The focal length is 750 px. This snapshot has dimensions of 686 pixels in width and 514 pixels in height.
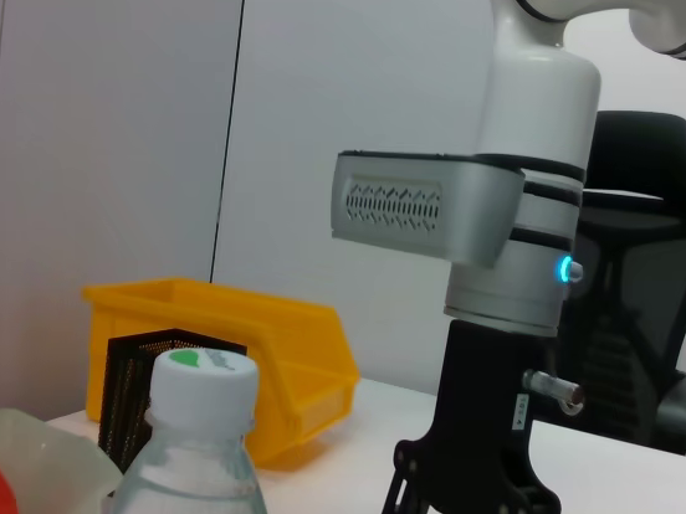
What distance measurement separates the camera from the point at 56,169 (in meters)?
0.695

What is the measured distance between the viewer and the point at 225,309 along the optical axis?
0.741 meters

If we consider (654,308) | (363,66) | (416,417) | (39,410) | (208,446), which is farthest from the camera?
(654,308)

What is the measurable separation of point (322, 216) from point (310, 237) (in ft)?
0.106

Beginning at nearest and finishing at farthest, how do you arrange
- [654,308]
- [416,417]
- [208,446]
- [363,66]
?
[208,446], [416,417], [363,66], [654,308]

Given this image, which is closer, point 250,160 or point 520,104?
point 520,104

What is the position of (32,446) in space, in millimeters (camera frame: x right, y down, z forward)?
(-198, 121, 487)

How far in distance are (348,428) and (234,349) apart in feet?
0.751

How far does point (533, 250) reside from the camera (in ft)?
1.183

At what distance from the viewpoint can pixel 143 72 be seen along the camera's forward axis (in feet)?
2.612

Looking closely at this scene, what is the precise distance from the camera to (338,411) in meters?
0.670

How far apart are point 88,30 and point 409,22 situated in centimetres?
38.8

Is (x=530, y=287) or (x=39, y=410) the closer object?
(x=530, y=287)

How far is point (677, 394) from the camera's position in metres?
1.354

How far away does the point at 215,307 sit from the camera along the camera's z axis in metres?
0.745

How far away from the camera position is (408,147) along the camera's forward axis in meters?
0.930

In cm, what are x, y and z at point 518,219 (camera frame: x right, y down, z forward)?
(8.3, -1.8, 36.0)

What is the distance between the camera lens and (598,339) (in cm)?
172.8

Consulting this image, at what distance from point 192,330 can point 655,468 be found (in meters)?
0.463

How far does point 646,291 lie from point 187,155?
3.902 ft

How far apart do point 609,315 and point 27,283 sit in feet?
4.526

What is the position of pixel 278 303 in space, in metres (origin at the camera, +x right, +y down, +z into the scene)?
(-0.061, 0.045, 0.722)
